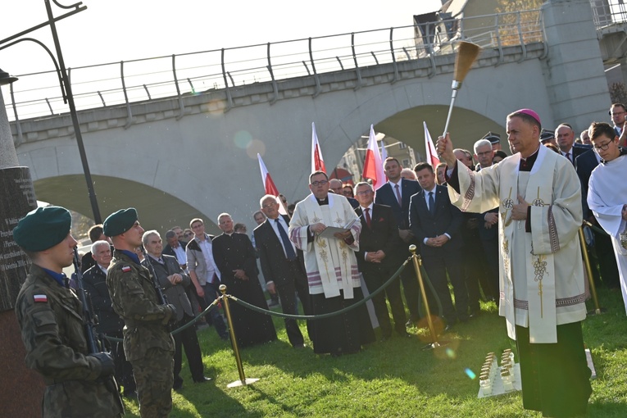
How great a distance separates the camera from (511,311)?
6523mm

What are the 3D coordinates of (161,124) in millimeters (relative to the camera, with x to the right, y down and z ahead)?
(-3887, -2163, 20766)

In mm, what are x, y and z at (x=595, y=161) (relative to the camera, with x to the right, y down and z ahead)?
(3683, -616, 10641)

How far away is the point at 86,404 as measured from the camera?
4.49 meters

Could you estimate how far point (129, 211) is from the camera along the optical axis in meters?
6.42

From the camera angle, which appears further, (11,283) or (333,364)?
(333,364)

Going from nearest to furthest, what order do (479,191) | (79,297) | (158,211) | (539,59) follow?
(79,297)
(479,191)
(158,211)
(539,59)

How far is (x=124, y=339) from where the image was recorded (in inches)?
251

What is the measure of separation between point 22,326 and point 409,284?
756 centimetres

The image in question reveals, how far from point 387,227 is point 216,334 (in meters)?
5.41

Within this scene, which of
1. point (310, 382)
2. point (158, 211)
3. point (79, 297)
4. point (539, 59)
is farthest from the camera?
point (539, 59)

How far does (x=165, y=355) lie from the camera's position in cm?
628

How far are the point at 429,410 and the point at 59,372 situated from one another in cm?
394

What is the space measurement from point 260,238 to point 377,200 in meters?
1.89

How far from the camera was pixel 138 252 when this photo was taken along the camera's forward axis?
7918 mm

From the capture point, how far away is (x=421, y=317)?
11523mm

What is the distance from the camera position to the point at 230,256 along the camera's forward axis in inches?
513

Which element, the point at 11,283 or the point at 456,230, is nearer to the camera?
the point at 11,283

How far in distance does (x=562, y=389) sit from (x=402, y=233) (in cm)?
529

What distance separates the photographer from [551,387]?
20.5ft

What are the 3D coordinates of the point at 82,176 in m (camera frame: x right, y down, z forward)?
(-5.65, -0.79, 19.92)

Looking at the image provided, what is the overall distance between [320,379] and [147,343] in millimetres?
3645

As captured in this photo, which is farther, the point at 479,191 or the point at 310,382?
the point at 310,382
